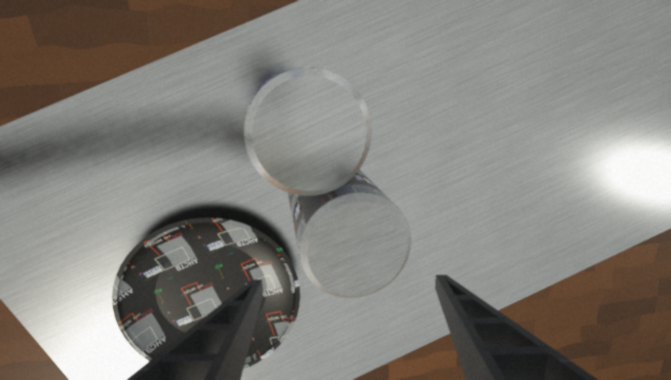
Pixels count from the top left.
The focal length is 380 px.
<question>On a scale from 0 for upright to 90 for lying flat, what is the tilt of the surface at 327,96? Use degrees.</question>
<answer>90 deg.</answer>
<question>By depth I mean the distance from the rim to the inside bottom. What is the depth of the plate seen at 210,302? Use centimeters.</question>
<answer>1.6 cm.</answer>
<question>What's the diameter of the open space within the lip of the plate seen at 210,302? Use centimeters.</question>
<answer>14.4 cm.</answer>
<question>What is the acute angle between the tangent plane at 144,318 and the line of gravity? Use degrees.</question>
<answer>63 deg.</answer>
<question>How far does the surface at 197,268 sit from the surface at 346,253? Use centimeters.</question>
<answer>17.1 cm.</answer>
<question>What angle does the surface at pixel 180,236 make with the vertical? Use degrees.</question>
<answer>62 deg.</answer>
